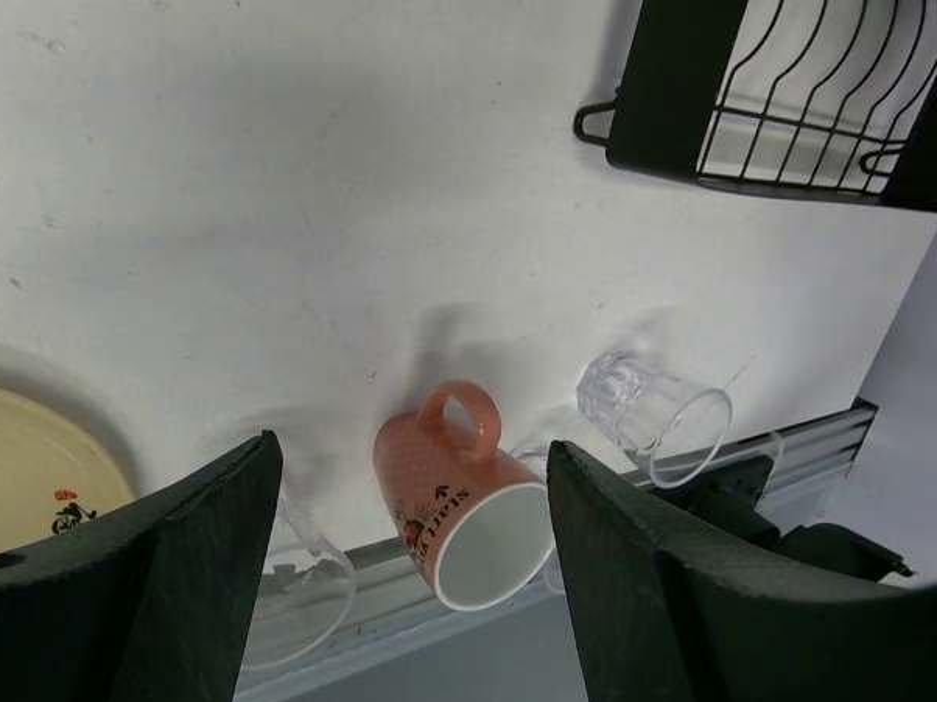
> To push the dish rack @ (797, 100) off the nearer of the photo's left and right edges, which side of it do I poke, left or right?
left
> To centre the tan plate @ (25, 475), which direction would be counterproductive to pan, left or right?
right
